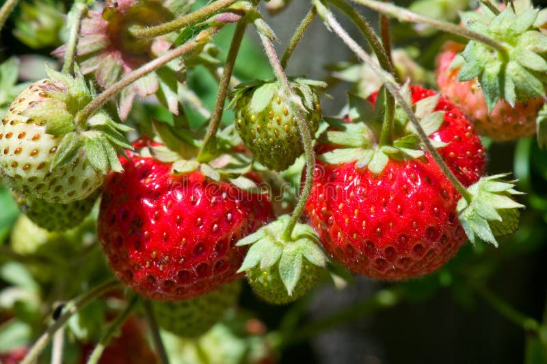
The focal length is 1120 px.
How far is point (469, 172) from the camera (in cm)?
20.2
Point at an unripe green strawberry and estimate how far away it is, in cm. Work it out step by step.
Pixel: (274, 120)
Opposite edges: (260, 162), (295, 80)
Span in pixels = √((295 - 260)² + (162 - 80)²) = 89 px
Actual span ≈ 1.5 cm
Depth = focal length · actual span / span in pixels = 1120 · 1.5 / 89 = 18.9 cm
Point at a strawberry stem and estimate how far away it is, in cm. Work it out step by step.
Pixel: (301, 130)
Opposite edges: (264, 35), (289, 241)
Span in pixels = √((289 - 264)² + (241 - 35)²) = 208 px
Actual span ≈ 3.4 cm
Depth = focal length · actual span / span in pixels = 1120 · 3.4 / 208 = 18.3 cm
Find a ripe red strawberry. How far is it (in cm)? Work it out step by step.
Pixel: (396, 202)
Opposite edges: (329, 252), (479, 140)
Span in pixels = √((479 - 329)² + (252 - 140)²) = 187 px
Actual span ≈ 3.3 cm
Depth = focal length · actual span / span in pixels = 1120 · 3.3 / 187 = 19.8 cm
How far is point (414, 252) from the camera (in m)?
0.20
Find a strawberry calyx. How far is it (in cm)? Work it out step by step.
Pixel: (370, 128)
Opposite edges: (317, 157), (443, 116)
Span in pixels = √((443 - 317)² + (157 - 116)²) = 133 px
Actual span ≈ 2.4 cm
Depth = focal length · actual span / span in pixels = 1120 · 2.4 / 133 = 20.2 cm
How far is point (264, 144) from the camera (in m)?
0.19
